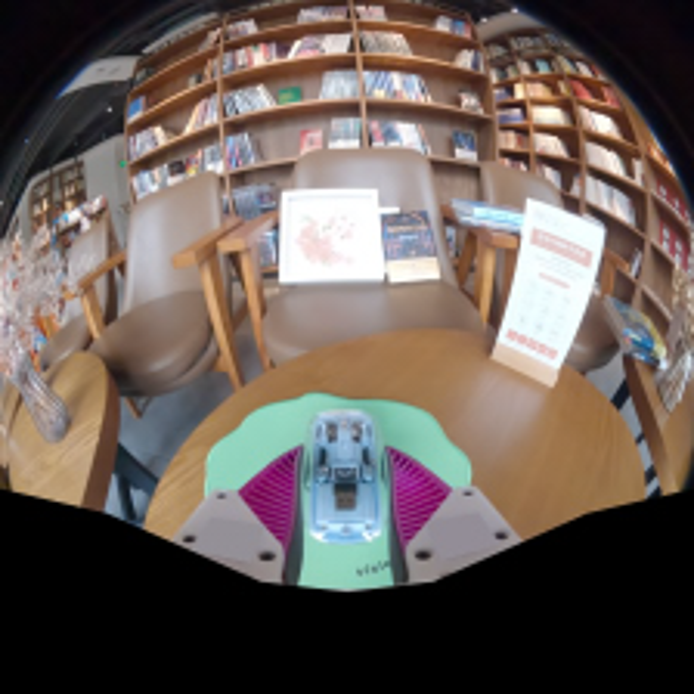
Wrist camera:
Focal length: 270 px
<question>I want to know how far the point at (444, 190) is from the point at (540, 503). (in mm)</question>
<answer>Around 2152 mm</answer>
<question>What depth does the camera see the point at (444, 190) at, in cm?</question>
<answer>Around 174.8 cm</answer>
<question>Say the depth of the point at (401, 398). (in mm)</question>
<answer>Around 296 mm</answer>
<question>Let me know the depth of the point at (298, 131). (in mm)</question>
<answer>Around 1403 mm</answer>
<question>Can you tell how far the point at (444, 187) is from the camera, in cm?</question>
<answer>Around 173.2 cm</answer>
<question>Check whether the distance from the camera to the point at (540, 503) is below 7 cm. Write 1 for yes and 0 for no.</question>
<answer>0</answer>
